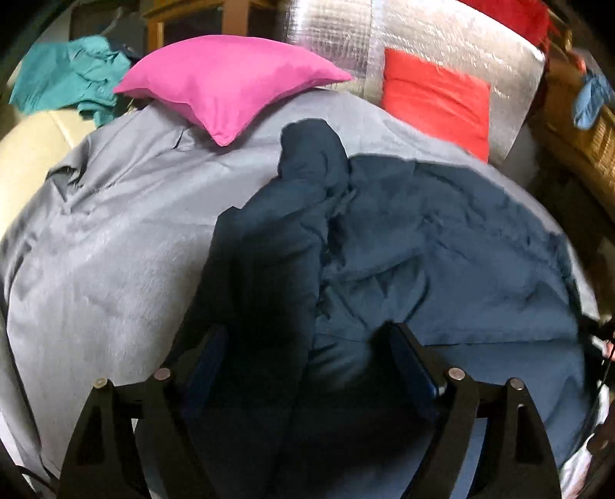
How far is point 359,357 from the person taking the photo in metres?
0.105

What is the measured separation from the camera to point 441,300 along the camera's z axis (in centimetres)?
11.7

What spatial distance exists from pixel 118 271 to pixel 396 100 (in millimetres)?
764

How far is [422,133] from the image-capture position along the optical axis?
0.476 m

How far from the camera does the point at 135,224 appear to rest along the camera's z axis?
0.214 m

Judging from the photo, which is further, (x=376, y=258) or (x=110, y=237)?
(x=110, y=237)

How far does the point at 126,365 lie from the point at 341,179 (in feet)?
0.730

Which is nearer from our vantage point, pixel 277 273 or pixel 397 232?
pixel 277 273

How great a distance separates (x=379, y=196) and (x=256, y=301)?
12.7 cm

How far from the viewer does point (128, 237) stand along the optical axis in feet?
0.661

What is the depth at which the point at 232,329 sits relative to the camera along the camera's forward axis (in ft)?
0.355

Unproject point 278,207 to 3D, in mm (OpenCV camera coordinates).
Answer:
(-18, -35, 146)

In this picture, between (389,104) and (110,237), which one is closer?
(110,237)

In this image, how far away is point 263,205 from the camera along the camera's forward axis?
0.477ft

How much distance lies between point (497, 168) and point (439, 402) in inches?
42.22

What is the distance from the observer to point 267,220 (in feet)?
0.464

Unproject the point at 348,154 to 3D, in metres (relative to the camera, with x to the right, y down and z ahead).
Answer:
(0.069, -0.181, 0.363)

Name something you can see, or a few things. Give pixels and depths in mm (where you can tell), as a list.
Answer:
- navy garment (441, 250): 142 mm
- wicker basket (599, 153)
- pink pillow (230, 80): 259 mm
- red cushion (434, 96): 516 mm
- grey sheet (115, 250): 190 mm
- teal garment (69, 73)
